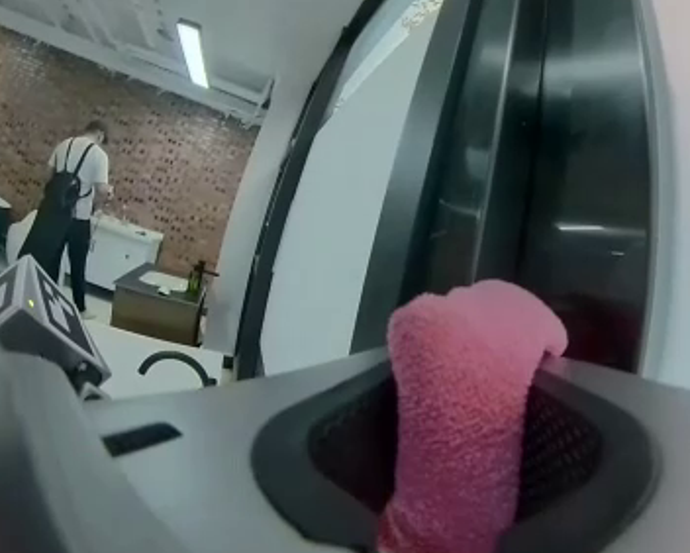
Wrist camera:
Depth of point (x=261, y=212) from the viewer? 2.53 m
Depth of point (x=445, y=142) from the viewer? 0.17 m
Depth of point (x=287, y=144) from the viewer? 2.48 m
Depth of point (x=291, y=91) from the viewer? 2.44 m
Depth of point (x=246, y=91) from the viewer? 3.09 m
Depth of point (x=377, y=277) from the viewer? 0.21 m
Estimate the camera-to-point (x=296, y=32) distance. 1.83 m
